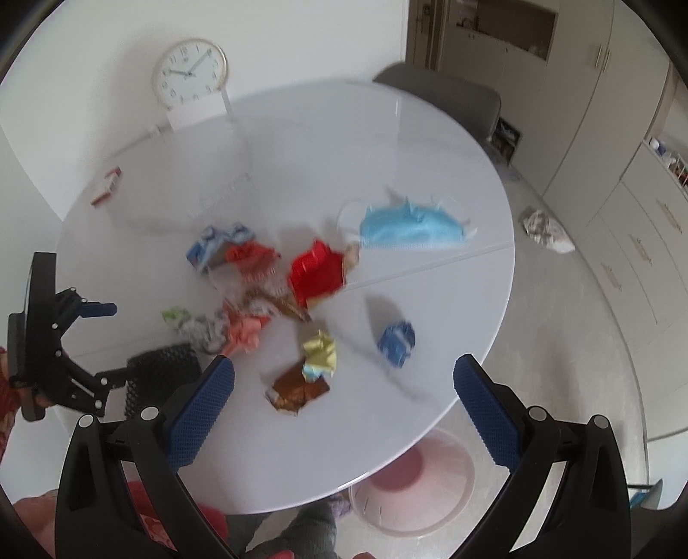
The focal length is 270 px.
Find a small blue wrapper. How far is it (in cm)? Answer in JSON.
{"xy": [397, 342], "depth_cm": 27.2}
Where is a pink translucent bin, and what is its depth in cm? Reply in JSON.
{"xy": [413, 486], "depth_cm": 54.5}
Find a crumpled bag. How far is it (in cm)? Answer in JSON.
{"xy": [546, 228], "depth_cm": 127.5}
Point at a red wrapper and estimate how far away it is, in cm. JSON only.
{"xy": [316, 271], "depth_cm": 29.6}
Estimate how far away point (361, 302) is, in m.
0.33
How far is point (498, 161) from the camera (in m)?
1.71
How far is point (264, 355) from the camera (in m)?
0.30
